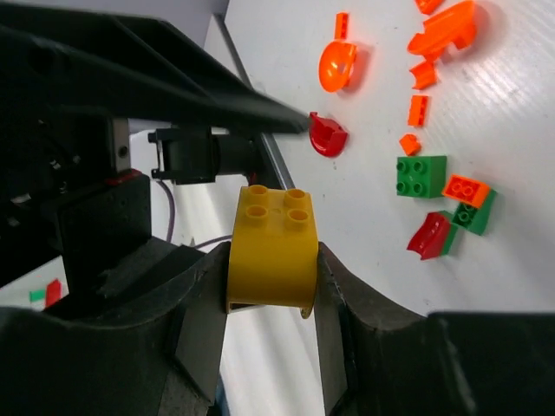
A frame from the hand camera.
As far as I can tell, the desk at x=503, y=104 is 0.217 meters from the camera.
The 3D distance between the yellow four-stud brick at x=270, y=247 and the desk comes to 0.189 meters.
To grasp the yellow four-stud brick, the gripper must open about 0.032 meters.
